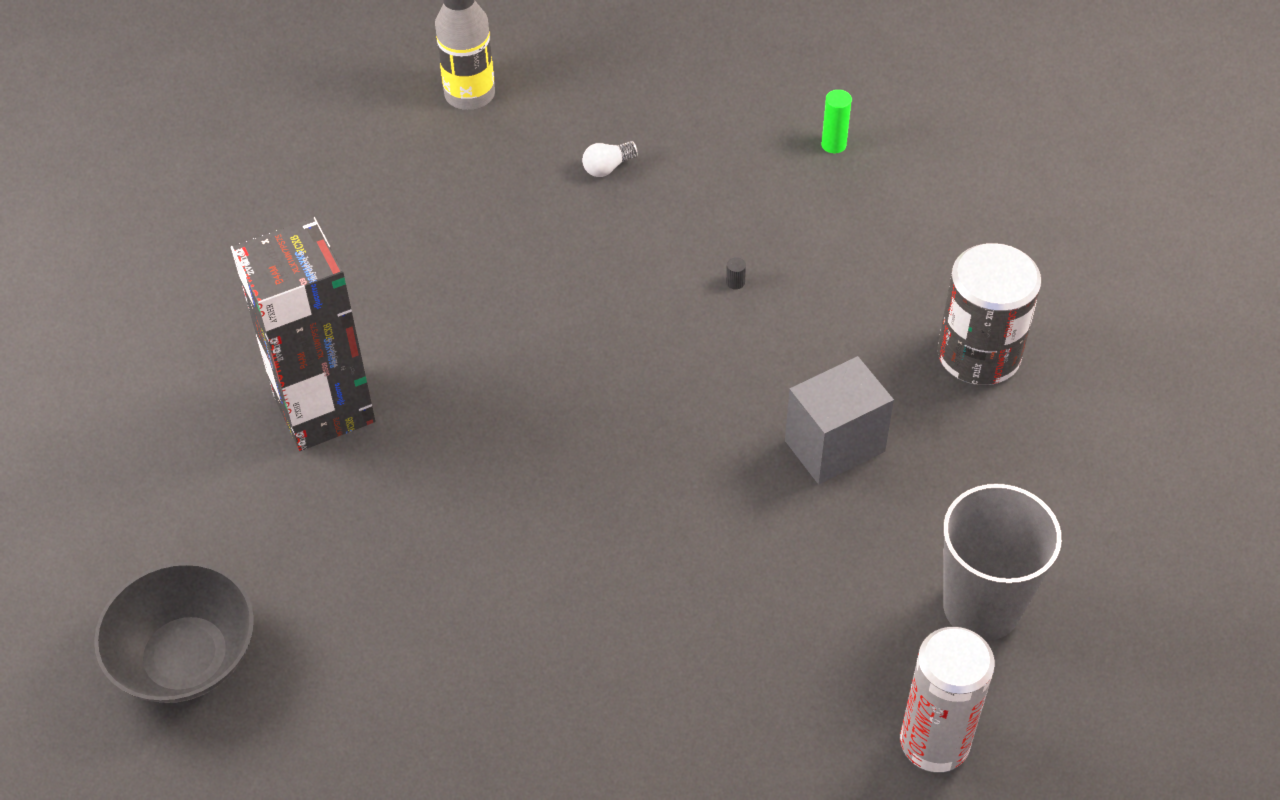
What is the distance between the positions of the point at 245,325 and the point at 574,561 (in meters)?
0.393

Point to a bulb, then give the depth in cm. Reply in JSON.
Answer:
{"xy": [607, 157], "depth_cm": 171.8}

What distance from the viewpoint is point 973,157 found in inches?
68.93

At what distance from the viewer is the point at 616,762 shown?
1.373 meters

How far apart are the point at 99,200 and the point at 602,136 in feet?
1.593

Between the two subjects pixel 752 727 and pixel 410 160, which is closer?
pixel 752 727

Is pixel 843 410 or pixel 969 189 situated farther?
pixel 969 189

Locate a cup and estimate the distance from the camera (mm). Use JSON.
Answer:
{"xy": [997, 549], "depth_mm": 1438}

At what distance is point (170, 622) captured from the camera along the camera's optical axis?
1.445m

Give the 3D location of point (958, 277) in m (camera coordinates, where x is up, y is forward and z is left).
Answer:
(0.102, 1.515, -0.266)

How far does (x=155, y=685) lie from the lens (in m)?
1.410

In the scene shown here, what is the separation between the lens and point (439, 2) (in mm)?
1894

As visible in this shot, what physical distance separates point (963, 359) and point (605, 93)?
0.483 m

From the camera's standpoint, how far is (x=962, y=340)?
154.5 cm

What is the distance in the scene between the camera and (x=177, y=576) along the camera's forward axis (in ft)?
4.723

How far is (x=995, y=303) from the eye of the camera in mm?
1498

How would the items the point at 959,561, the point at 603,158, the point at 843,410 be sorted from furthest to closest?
the point at 603,158, the point at 843,410, the point at 959,561

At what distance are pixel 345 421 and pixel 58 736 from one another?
0.346 meters

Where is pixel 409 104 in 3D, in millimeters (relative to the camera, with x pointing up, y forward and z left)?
(294, 1803, 229)
